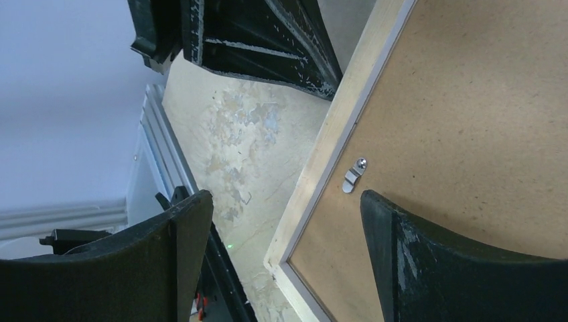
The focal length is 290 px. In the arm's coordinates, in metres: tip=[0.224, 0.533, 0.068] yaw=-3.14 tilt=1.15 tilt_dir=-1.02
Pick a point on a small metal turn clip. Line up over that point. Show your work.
Small metal turn clip: pixel (356, 171)
Going straight down, the gripper lands at: (338, 191)
Error right in the picture: about 0.014 m
Error up in the picture: about 0.012 m
Picture right, in the arm's axes = (cos(yaw), sin(yaw)) = (cos(-3.14), sin(-3.14)) = (-1.000, -0.002)
Picture up, in the arm's axes = (-sin(yaw), cos(yaw)) = (0.002, -1.000)
Move = error right * picture right + error up * picture up = 0.014 * (-1.000, -0.002) + 0.012 * (0.002, -1.000) = (-0.014, -0.012) m
Target = tip + move = (0.224, 0.533) + (-0.014, -0.012) = (0.210, 0.521) m
Length of the move = sqrt((-0.014)^2 + (-0.012)^2) = 0.018 m
Lined up before the move (within 0.02 m)? 0.018 < 0.02, so yes
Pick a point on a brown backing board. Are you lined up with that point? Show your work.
Brown backing board: pixel (460, 135)
Going straight down, the gripper lands at: (338, 191)
Error right in the picture: about 0.068 m
Error up in the picture: about 0.028 m
Picture right, in the arm's axes = (cos(yaw), sin(yaw)) = (cos(-3.14), sin(-3.14)) = (-1.000, -0.002)
Picture up, in the arm's axes = (-sin(yaw), cos(yaw)) = (0.002, -1.000)
Move = error right * picture right + error up * picture up = 0.068 * (-1.000, -0.002) + 0.028 * (0.002, -1.000) = (-0.068, -0.028) m
Target = tip + move = (0.224, 0.533) + (-0.068, -0.028) = (0.156, 0.505) m
Length of the move = sqrt((-0.068)^2 + (-0.028)^2) = 0.074 m
Lined up (within 0.02 m)? 0.074 >= 0.02, so no
